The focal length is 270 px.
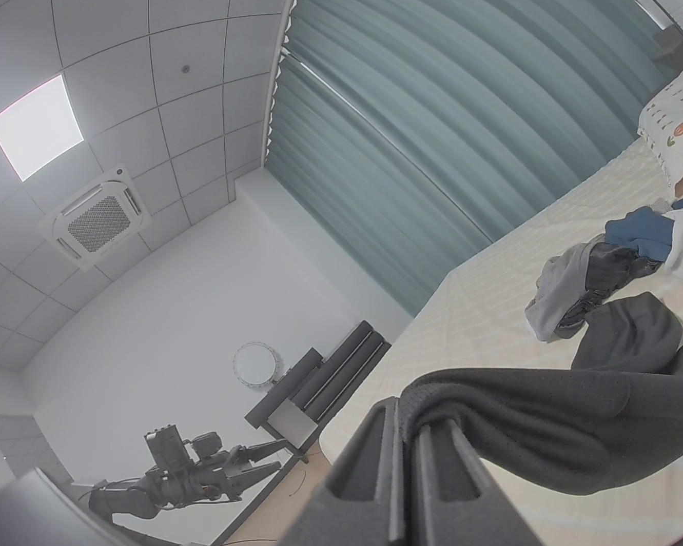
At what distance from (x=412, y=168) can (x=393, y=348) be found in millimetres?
1348

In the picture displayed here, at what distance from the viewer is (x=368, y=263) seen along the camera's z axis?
316.5 centimetres

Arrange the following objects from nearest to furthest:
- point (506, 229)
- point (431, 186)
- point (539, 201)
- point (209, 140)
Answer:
point (539, 201) → point (506, 229) → point (431, 186) → point (209, 140)

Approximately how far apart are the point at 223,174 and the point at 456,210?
2.708 m

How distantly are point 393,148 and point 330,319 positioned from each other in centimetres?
219.0

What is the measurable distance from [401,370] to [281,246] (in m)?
2.652

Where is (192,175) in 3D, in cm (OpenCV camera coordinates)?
(-166.3, -102.8, 268.8)

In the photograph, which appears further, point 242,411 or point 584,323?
point 242,411

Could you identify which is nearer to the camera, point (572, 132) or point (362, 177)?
point (572, 132)

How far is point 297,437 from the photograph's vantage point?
277.2 cm

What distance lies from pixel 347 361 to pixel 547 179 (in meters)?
2.533

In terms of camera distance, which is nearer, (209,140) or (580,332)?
(580,332)

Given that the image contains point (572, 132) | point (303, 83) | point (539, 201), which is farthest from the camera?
point (303, 83)

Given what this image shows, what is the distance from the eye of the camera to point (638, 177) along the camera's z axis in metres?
0.466

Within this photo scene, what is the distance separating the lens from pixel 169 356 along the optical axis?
2.817 m

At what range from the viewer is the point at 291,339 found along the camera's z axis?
3190 millimetres

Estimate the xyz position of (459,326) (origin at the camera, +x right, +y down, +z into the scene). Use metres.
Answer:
(0.457, 0.219, 0.971)

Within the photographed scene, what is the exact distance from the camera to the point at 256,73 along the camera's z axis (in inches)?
84.65

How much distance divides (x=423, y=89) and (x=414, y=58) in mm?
217

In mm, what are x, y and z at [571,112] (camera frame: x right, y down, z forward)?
(1175, -867, 919)

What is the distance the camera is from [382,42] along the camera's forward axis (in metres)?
1.424

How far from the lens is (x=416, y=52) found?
1.321 meters

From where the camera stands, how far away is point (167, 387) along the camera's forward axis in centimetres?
268.9
